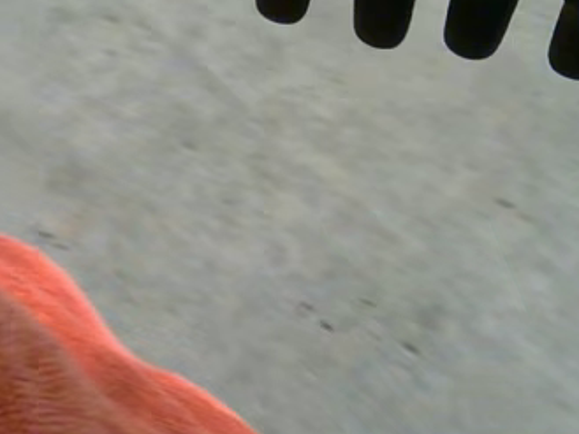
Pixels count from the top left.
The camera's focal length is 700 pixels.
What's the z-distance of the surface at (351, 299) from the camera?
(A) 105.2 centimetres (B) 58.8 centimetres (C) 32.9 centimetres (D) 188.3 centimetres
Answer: B
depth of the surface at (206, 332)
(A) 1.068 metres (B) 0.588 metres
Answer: B
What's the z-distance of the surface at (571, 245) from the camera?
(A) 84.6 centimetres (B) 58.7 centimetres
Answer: B
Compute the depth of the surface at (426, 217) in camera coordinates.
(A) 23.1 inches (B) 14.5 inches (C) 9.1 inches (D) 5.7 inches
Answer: A
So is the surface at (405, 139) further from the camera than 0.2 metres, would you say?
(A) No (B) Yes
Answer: B
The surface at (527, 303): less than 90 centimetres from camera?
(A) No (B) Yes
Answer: B
